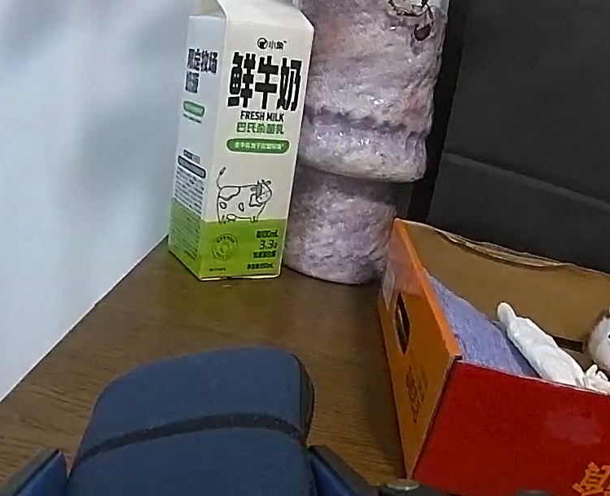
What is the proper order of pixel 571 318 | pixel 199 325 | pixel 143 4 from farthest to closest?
pixel 143 4 → pixel 571 318 → pixel 199 325

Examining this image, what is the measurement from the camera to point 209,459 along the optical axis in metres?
0.119

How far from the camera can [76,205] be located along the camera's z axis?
634 mm

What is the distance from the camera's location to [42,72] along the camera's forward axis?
59.3 centimetres

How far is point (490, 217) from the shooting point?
0.479m

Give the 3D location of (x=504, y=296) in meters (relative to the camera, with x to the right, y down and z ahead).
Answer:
(0.163, 0.035, 0.474)

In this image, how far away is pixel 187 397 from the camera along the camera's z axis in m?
0.138

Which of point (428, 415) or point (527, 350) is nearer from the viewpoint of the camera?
point (428, 415)

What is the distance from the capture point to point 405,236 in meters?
0.411

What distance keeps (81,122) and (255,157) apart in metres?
0.266

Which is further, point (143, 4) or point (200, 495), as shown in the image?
point (143, 4)

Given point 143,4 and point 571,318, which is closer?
point 571,318

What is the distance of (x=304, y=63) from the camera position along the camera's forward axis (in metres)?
0.437

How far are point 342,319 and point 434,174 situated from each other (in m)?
0.147

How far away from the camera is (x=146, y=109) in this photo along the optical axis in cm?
59.7

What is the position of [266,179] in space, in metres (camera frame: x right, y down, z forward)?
(-0.028, -0.051, 0.454)

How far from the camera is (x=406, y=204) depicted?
0.504 metres

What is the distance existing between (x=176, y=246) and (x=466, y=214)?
0.238 metres

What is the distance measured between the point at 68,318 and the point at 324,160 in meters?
0.394

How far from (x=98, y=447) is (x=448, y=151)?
0.400 meters

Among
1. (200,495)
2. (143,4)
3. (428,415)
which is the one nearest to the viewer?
(200,495)

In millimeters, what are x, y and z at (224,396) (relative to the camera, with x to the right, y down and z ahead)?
(-18, 34, 138)

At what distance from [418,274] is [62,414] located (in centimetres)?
20.7
